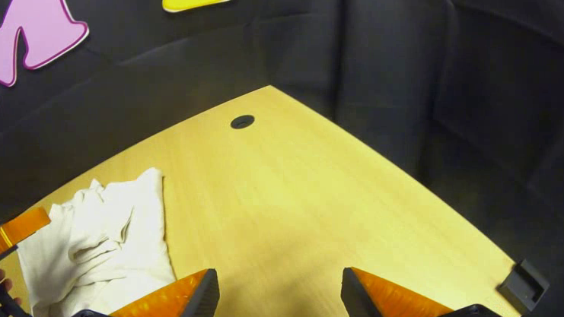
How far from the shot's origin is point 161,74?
47.6 centimetres

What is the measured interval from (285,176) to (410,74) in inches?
17.85

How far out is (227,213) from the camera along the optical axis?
33.5 centimetres

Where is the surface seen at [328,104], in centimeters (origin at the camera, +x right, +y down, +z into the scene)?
(14.3, -18.9, 72.8)

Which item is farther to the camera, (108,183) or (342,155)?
(108,183)

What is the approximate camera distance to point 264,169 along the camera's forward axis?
398 mm

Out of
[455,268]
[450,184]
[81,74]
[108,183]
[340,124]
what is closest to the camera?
[455,268]

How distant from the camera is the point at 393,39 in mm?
501

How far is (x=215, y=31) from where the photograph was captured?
0.48 m

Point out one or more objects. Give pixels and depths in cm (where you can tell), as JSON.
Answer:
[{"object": "table", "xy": [316, 192], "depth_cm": 33.8}, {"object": "garment", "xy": [112, 239], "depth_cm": 29.6}, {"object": "small black block", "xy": [522, 285]}]

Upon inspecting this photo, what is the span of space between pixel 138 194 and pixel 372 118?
0.63 m

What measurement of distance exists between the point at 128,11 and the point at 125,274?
539mm

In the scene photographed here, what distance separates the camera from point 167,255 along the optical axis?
0.29 meters

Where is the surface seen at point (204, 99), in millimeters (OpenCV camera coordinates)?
(-197, -172, 589)

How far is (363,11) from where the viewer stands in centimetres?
49.2

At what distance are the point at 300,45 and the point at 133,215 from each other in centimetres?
60.9

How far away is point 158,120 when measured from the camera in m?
0.55

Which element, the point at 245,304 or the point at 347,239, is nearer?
the point at 245,304
